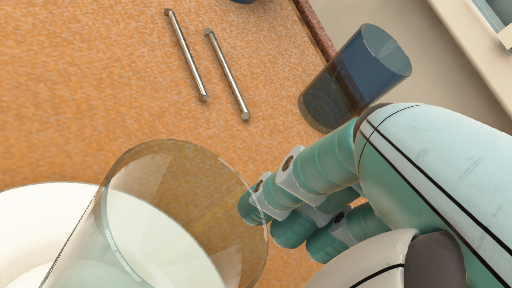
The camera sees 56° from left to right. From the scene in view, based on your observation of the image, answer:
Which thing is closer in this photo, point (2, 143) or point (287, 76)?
point (2, 143)

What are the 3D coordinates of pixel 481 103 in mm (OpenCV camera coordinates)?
(322, -58, 690)

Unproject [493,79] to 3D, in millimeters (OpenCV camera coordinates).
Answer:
(300, -81, 610)

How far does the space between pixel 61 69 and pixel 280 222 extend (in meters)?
0.239

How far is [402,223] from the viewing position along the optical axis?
0.103m

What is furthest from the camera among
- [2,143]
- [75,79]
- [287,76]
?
[287,76]

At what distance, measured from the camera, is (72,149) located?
346 mm

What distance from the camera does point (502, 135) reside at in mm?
102

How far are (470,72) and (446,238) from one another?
2.248 feet

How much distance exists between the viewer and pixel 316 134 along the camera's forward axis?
52.9 centimetres

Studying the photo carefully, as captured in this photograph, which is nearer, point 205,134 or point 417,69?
point 205,134

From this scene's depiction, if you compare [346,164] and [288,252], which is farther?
[288,252]

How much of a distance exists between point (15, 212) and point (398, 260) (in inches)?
10.09

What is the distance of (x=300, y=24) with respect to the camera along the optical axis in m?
0.653

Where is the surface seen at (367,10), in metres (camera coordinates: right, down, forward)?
(0.192, -0.230, 0.833)

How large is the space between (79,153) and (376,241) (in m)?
0.295

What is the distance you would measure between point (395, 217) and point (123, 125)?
311 mm

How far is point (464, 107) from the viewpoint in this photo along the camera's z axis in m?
0.709

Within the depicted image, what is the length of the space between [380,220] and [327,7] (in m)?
0.751

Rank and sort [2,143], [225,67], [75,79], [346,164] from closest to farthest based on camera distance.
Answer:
[346,164], [2,143], [75,79], [225,67]

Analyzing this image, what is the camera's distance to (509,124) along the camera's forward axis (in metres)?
0.662

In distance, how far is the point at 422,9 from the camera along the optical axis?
2.481 feet

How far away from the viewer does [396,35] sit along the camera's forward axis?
0.791 m
